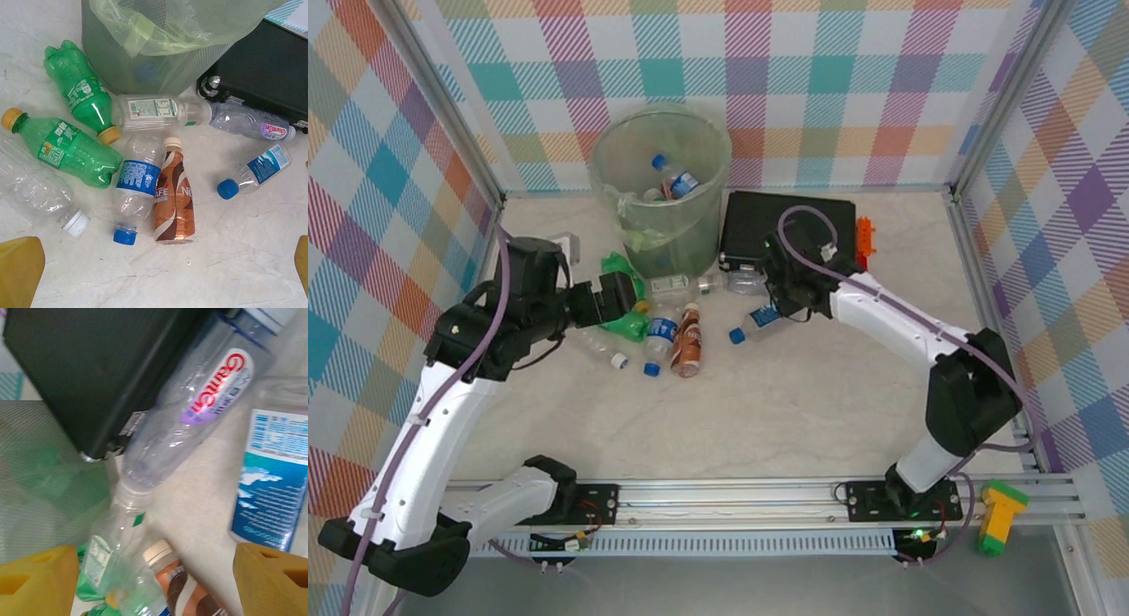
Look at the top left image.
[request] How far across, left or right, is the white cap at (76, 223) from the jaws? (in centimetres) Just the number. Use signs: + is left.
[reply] 11.4
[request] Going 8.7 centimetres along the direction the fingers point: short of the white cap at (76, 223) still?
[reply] Yep
